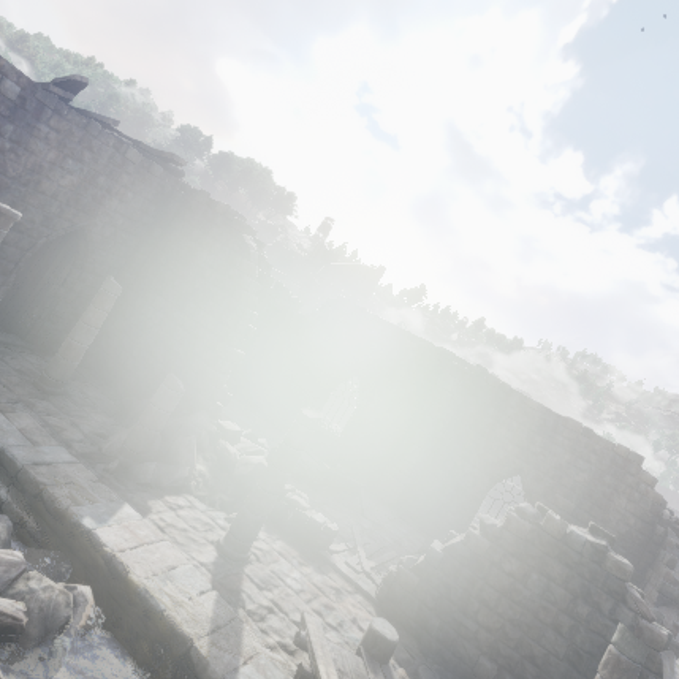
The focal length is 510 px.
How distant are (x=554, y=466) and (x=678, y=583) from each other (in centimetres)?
538

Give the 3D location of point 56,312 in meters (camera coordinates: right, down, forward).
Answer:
(-8.76, -0.92, 16.43)

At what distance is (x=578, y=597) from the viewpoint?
36.8 feet

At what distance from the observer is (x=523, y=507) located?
12.0 metres

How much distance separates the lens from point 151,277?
1741 centimetres

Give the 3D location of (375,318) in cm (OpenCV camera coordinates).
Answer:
(182, -106, 2439)

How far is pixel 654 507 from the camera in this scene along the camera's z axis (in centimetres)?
1903

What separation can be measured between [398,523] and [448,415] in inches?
190

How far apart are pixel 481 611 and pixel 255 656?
19.2 feet

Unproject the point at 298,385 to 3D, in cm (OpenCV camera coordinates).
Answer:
(-192, 213, 2526)

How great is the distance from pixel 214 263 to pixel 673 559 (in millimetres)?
17680

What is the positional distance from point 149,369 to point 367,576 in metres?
8.91

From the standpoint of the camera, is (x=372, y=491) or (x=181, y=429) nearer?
(x=181, y=429)

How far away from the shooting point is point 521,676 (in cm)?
1136

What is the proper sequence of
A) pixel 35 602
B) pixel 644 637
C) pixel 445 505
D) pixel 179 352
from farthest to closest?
pixel 445 505, pixel 179 352, pixel 644 637, pixel 35 602

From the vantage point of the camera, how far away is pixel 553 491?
66.6ft

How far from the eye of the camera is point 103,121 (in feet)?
46.0

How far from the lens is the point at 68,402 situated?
14.2 meters

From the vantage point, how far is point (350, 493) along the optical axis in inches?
782

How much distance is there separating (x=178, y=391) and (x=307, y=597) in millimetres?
5394

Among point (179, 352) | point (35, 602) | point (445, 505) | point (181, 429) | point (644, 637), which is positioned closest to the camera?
point (35, 602)

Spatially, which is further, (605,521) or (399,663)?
(605,521)

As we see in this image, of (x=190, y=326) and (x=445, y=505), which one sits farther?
(x=445, y=505)
